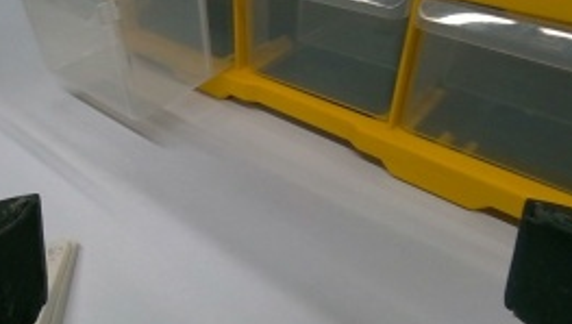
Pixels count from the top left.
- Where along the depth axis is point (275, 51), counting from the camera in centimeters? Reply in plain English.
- Measured from the camera, point (275, 51) is 32.7 cm away.
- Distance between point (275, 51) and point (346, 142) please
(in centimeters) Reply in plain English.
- The vector from point (275, 51) to point (346, 142) has a length of 7.9 cm.
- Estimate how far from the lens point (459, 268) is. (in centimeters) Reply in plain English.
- From where the picture was taken, point (459, 268) is about 24.0 cm away.
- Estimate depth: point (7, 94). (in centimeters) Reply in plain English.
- From the viewpoint of this photo, point (7, 94) is 35.8 cm away.
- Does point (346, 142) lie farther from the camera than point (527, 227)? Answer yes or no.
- yes
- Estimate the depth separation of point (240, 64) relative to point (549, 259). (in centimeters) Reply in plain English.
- The range offset of point (240, 64) beyond point (549, 259) is 27.2 cm.
